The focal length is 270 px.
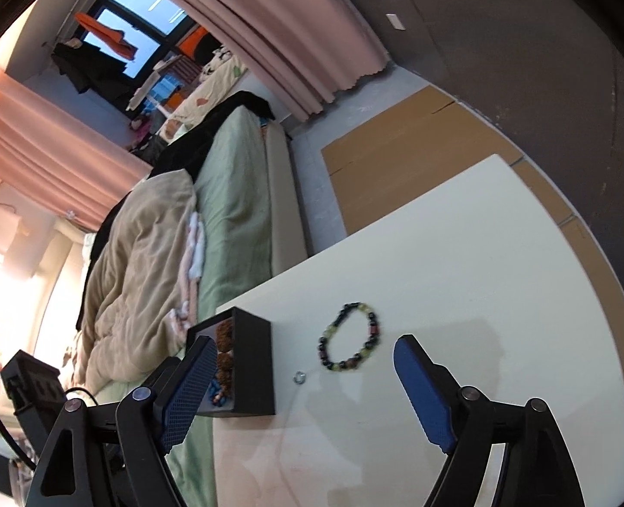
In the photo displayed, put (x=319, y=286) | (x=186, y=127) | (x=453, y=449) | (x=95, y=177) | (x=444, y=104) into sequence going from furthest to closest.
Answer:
1. (x=95, y=177)
2. (x=186, y=127)
3. (x=444, y=104)
4. (x=319, y=286)
5. (x=453, y=449)

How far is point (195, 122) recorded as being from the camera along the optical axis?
1391 millimetres

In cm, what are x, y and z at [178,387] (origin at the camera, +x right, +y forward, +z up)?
(-4.3, 7.1, -4.3)

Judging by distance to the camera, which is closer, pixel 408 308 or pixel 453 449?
pixel 453 449

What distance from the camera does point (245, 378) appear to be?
235mm

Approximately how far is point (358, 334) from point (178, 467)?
369 millimetres

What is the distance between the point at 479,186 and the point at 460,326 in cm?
13.7

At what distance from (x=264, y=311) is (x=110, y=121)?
2512 millimetres

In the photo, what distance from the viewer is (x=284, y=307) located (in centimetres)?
30.9

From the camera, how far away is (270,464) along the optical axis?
213 millimetres

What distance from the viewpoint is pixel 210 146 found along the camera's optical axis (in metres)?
0.98

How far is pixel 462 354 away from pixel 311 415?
149mm

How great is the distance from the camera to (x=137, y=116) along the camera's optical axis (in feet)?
5.66

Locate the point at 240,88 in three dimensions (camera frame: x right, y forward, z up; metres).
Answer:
(-0.416, 1.326, 0.986)

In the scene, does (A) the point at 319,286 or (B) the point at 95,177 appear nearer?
(A) the point at 319,286

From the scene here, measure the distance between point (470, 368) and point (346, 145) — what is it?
45.92 inches

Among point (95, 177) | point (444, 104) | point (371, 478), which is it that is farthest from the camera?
point (95, 177)

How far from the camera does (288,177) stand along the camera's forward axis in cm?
106.0

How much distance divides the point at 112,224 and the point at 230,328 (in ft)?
2.44

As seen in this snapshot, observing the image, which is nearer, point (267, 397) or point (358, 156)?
point (267, 397)

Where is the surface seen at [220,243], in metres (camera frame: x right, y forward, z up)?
(-0.191, 0.533, 0.021)

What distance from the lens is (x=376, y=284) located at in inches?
9.83

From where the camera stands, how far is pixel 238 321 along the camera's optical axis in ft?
0.88
